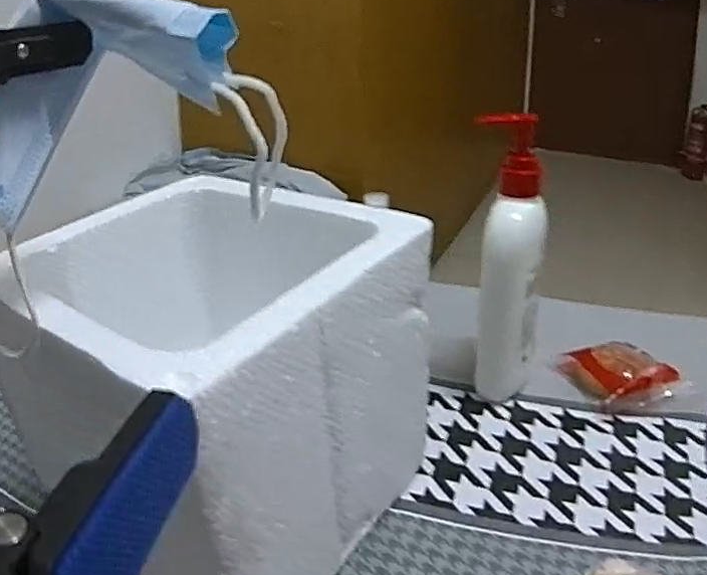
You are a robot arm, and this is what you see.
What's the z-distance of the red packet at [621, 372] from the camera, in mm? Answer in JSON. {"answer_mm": 408}
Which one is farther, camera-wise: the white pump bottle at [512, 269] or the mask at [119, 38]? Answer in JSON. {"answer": "white pump bottle"}
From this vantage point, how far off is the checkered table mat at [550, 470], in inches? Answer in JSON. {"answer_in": 14.3}
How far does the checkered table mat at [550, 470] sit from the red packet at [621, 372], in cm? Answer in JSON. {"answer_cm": 9.8}
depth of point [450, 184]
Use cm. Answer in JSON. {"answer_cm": 236.5}
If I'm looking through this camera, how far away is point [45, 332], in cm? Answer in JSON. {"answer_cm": 21.8}
